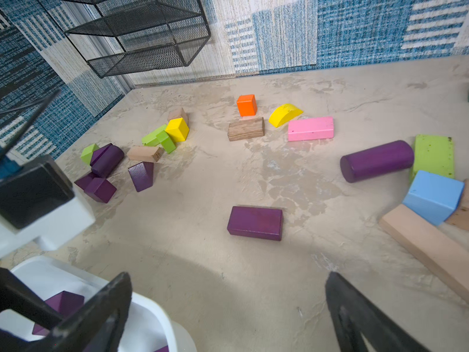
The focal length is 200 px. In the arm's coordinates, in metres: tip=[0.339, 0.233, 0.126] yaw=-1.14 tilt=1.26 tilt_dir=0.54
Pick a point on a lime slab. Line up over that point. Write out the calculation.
Lime slab: at (434, 155)
Where the gripper would land: (269, 330)
Offset right in the image ≈ 0.190 m
Offset up in the image ≈ 0.127 m
Image right, in the arm's axes = (cos(yaw), sin(yaw)) = (cos(-1.14), sin(-1.14)) = (0.418, -0.909)
Image up, in the arm's axes = (-sin(yaw), cos(yaw)) = (0.909, 0.418)
Move = offset right * image right + offset up * image up = 0.190 * (0.418, -0.909) + 0.127 * (0.909, 0.418) = (0.195, -0.120) m
Target = tip + move = (0.339, 0.233) + (0.195, -0.120) = (0.534, 0.113) m
Distance to move = sqrt(0.195^2 + (-0.120)^2) = 0.229 m
Already lined up (within 0.02 m)? 0.229 >= 0.02, so no
